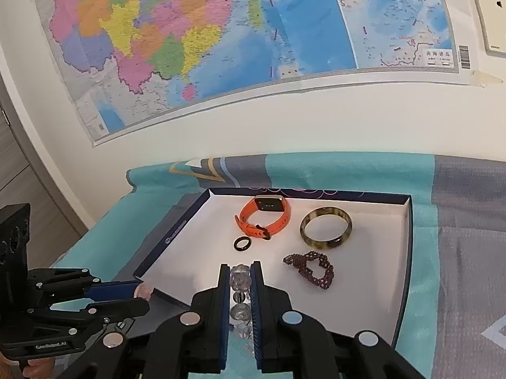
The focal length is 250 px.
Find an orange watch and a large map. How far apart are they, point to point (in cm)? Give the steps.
Orange watch: pixel (266, 203), depth ~ 33.1 cm
Large map: pixel (156, 23), depth ~ 31.5 cm
Difference in the image plane ~ 35.6 cm
Depth difference = 33.1 - 31.5 = 1.6 cm
Total distance = sqrt(difference in the image plane**2 + depth difference**2) = sqrt(35.6**2 + 1.6**2) = 35.6 cm
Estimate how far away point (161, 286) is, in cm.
30.1
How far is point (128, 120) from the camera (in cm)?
52.7
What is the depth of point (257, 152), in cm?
40.6
